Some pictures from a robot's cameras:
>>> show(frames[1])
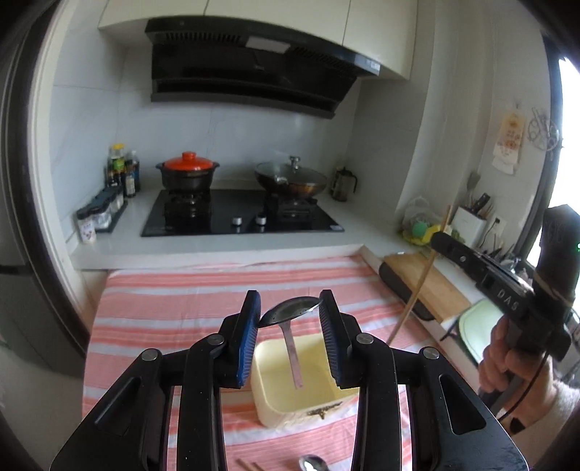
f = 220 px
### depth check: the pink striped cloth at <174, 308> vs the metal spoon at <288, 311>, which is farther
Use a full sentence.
Comparing the metal spoon at <288, 311> and the pink striped cloth at <174, 308>, the more distant object is the pink striped cloth.

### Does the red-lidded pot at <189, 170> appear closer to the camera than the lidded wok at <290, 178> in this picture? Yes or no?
yes

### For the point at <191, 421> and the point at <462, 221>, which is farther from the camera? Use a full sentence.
Of the point at <191, 421> and the point at <462, 221>, the more remote from the camera is the point at <462, 221>.

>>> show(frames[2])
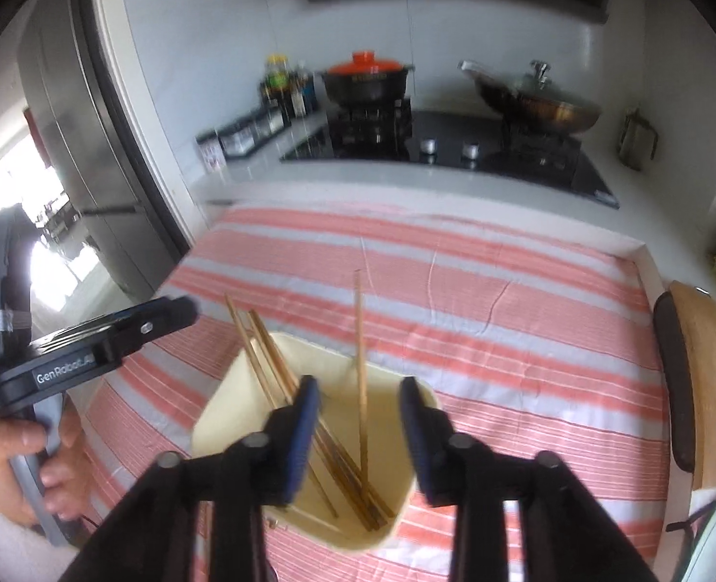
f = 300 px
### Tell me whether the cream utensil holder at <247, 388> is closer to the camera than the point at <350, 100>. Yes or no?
yes

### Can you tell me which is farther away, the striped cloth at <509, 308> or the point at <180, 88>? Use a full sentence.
Of the striped cloth at <509, 308> and the point at <180, 88>, the more distant from the viewpoint is the point at <180, 88>.

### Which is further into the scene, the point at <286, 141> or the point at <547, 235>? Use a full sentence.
Comparing the point at <286, 141> with the point at <547, 235>, the object at greater depth is the point at <286, 141>.

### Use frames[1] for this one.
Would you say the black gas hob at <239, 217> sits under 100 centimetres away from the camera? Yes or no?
yes

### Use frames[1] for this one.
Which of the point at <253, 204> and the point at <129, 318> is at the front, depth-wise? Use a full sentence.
Between the point at <253, 204> and the point at <129, 318>, the lens is nearest to the point at <129, 318>.

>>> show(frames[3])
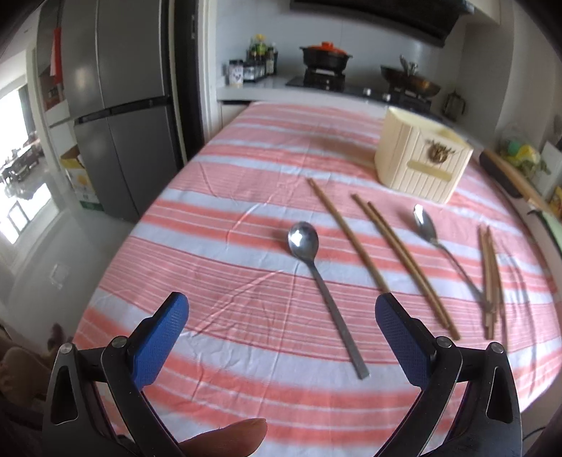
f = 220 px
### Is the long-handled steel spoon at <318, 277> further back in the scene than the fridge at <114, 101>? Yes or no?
no

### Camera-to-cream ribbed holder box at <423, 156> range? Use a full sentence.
From the viewpoint of this photo, the cream ribbed holder box at <423, 156> is 29.6 centimetres away.

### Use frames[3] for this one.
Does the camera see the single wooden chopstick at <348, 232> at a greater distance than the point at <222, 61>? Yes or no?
no

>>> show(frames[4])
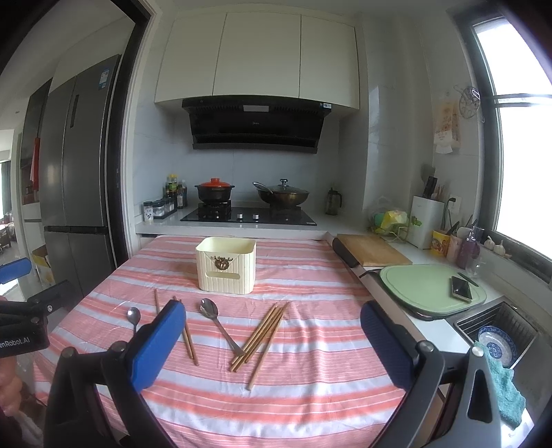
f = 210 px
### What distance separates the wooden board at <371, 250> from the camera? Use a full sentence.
The distance from the camera to the wooden board at <371, 250> is 74.6 centimetres.

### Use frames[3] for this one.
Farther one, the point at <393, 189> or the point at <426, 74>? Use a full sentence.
Of the two, the point at <393, 189> and the point at <426, 74>, the farther is the point at <426, 74>.

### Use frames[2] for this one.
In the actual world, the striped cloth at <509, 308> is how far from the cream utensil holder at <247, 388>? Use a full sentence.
The distance separating the striped cloth at <509, 308> and the cream utensil holder at <247, 388> is roughly 32.8 centimetres.

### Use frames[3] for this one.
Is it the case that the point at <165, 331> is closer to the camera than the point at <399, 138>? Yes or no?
yes

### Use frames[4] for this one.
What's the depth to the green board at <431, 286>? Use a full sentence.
Measured from the camera, the green board at <431, 286> is 49.0 centimetres away.

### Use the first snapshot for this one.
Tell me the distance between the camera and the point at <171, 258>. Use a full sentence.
The range from the camera to the point at <171, 258> is 56.9 centimetres.

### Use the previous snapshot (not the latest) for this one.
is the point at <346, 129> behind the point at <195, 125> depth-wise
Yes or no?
no

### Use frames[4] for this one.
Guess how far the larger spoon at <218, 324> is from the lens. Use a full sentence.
The estimated depth of the larger spoon at <218, 324> from the camera is 44.8 centimetres.

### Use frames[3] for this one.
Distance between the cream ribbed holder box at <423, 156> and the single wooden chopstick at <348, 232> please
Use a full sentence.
From the cream ribbed holder box at <423, 156> to the single wooden chopstick at <348, 232> it is 19.4 centimetres.

